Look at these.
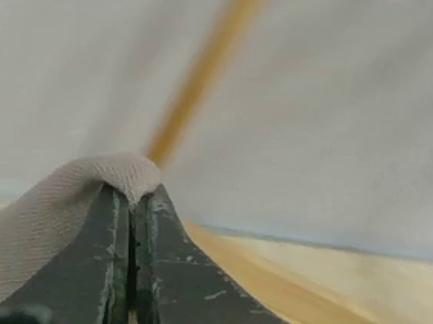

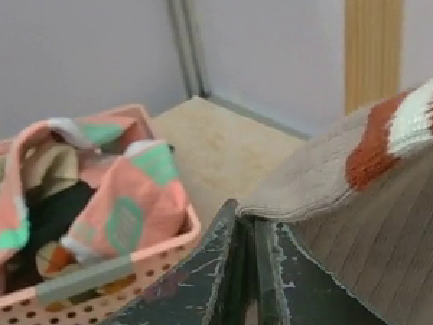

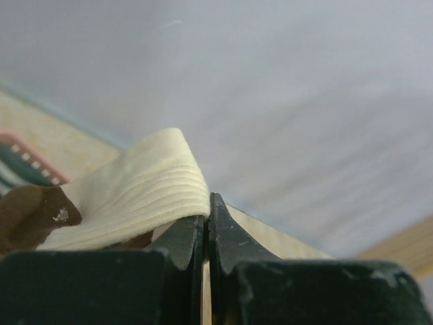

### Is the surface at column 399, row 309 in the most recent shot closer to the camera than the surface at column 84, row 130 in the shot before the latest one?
yep

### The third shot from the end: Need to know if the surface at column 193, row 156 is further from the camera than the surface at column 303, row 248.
nope

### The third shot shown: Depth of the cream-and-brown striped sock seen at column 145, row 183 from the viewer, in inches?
6.0 inches

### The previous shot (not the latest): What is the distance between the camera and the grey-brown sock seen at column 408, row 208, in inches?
5.1 inches

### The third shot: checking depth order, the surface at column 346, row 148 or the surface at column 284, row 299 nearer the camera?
the surface at column 284, row 299

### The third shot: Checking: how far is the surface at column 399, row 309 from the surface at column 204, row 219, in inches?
3.1 inches

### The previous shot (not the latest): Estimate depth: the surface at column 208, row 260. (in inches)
4.1 inches

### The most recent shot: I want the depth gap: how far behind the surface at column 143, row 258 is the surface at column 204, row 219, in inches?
2.9 inches

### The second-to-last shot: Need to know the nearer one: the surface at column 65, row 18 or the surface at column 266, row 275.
the surface at column 266, row 275

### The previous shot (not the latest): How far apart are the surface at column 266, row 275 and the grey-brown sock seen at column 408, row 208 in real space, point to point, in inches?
1.7 inches

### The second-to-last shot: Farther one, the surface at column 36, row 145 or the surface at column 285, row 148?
the surface at column 285, row 148

